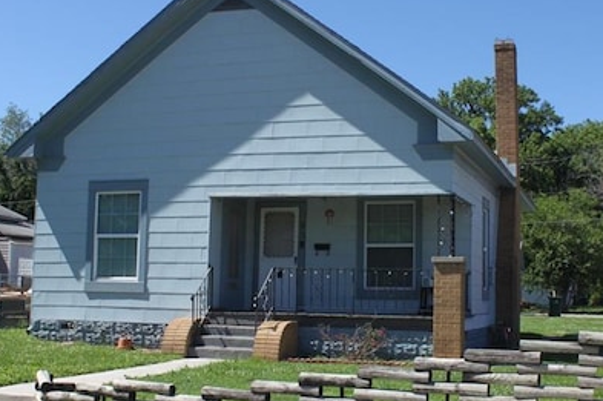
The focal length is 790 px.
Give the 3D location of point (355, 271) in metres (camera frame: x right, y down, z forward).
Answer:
(1.08, 1.41, 15.76)

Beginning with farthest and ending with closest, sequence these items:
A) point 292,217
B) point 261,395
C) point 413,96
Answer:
point 292,217 → point 413,96 → point 261,395

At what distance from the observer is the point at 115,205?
55.0ft

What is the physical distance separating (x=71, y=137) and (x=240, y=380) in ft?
26.9

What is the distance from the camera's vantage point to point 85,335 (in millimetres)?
16677

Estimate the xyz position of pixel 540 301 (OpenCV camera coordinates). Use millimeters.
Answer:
(16436, 6949, 53334)

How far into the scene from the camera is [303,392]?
7.82 meters

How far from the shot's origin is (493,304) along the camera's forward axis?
19.0 meters

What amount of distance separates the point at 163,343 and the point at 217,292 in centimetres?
154

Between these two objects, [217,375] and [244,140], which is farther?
[244,140]

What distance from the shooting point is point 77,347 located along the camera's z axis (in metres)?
15.6

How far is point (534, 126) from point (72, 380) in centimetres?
6722

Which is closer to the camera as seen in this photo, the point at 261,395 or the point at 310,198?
the point at 261,395

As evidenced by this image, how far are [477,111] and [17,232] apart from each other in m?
43.6

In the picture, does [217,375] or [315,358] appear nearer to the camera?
[217,375]

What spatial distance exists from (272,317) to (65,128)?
6302mm

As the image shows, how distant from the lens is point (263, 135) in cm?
1547

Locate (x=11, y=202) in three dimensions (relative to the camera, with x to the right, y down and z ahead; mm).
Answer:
(-21859, 141, 61161)

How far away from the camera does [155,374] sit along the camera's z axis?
39.4ft

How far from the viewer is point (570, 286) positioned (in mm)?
47253

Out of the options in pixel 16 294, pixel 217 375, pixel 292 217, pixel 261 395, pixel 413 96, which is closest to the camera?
pixel 261 395

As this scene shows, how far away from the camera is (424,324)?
1385 centimetres

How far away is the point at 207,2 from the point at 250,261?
5.41m
